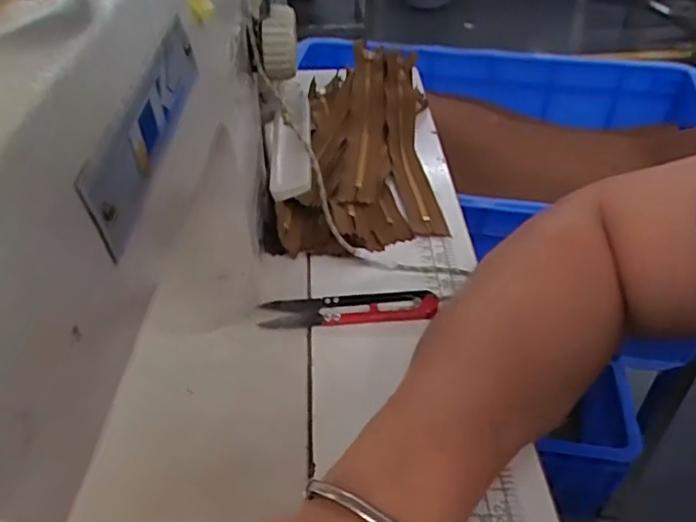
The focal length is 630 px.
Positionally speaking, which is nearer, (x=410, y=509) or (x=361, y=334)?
(x=410, y=509)

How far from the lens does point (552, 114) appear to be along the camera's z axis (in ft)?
2.885

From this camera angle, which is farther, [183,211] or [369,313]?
[369,313]

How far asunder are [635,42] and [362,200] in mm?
2493

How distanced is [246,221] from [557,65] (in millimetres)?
604

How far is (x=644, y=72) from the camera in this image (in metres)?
0.802

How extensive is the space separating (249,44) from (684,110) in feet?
2.446

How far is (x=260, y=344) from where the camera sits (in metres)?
0.363

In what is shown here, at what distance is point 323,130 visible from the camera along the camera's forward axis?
499mm

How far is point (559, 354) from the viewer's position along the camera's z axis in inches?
11.61

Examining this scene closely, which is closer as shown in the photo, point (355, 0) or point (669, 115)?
point (669, 115)

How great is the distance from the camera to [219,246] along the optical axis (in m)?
0.335

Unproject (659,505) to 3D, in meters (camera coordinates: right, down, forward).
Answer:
(0.500, 0.393, 1.012)

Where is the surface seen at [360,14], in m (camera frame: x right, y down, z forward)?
(0.040, -0.806, 2.058)

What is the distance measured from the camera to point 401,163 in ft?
1.584

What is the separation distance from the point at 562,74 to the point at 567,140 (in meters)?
0.108

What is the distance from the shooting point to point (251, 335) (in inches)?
14.44

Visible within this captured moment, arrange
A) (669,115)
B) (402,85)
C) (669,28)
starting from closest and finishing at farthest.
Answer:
(402,85), (669,115), (669,28)

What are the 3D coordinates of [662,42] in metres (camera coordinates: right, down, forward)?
(1.255, -0.873, 2.518)

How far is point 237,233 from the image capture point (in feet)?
1.113

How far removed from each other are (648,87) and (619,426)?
17.27 inches

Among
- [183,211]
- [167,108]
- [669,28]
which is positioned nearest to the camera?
[167,108]

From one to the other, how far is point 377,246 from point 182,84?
0.233 meters
